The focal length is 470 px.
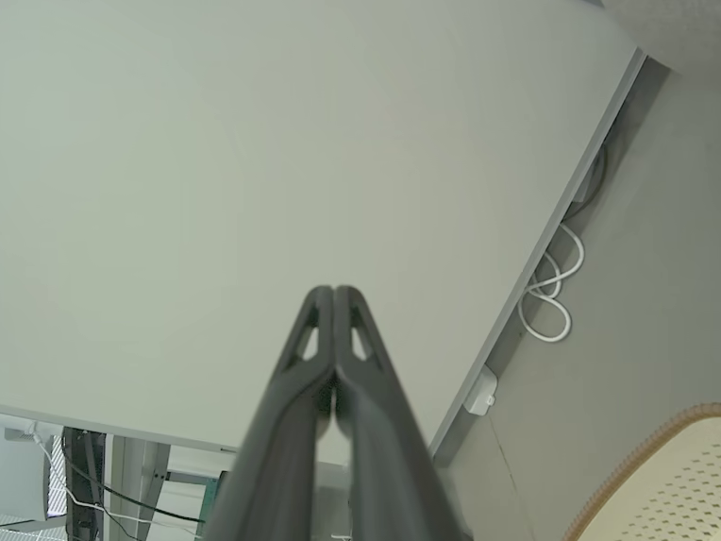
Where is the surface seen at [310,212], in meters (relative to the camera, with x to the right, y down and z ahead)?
(-0.080, -0.091, 0.726)

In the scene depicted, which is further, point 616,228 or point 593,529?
point 616,228

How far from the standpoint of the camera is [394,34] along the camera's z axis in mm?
620

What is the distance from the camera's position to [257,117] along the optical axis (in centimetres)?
65.2

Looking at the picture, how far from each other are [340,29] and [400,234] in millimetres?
313

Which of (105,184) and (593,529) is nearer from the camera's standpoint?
(593,529)

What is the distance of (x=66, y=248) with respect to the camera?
2.349ft

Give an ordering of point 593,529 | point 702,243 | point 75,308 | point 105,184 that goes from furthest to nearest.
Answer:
point 75,308
point 105,184
point 702,243
point 593,529

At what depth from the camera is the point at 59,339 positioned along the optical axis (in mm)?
793

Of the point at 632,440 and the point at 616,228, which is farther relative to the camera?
the point at 616,228

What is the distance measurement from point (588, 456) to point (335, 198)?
53.8 centimetres

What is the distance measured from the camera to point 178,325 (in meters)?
0.803

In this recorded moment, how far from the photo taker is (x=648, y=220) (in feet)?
2.217

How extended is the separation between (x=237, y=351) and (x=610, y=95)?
0.734 metres

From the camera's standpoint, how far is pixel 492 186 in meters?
0.735

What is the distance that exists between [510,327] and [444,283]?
23.1 centimetres

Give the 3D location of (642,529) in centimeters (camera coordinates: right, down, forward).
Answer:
(28.5, 26.2, 46.7)

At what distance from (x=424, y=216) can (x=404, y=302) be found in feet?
0.536

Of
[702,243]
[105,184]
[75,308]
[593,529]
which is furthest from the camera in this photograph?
[75,308]

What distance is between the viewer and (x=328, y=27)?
60.7 centimetres

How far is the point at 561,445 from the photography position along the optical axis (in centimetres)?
74.0

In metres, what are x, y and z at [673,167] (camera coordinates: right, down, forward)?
(0.433, -0.143, 0.652)

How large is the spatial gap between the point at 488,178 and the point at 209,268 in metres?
0.470
